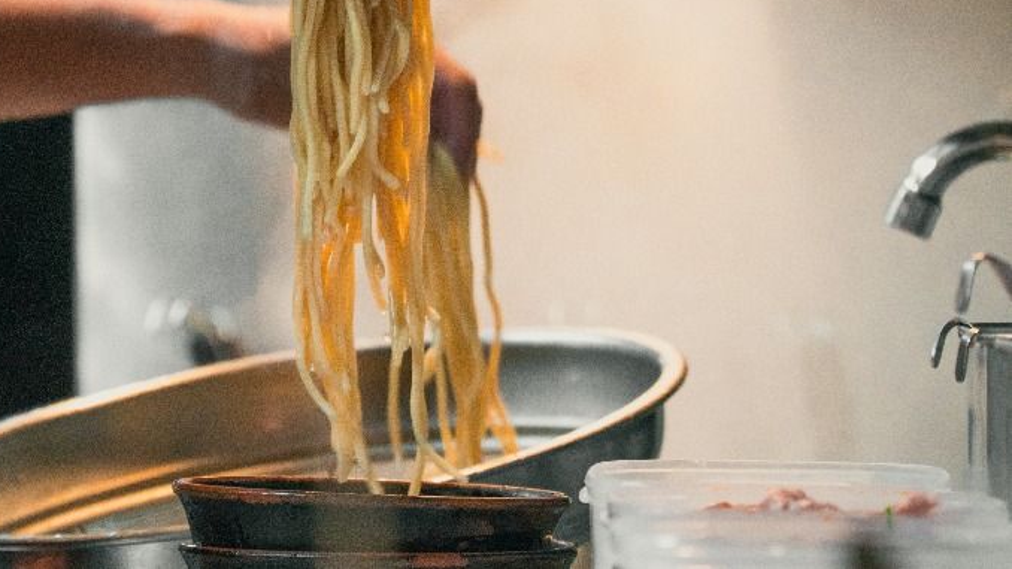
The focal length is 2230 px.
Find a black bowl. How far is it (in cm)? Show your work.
Location: (364, 514)
Endpoints: (185, 511), (556, 520)
Apparent size = √((556 − 185)² + (520 − 511)²) = 371 px
Real size ≈ 13.1 cm
Distance = focal length × real size ÷ apparent size = 2230 × 13.1 ÷ 371 = 78.7 cm
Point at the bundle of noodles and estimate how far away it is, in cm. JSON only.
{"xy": [385, 194], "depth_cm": 89.7}
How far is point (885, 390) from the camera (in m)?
0.89
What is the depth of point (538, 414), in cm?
93.1
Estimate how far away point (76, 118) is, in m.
0.98
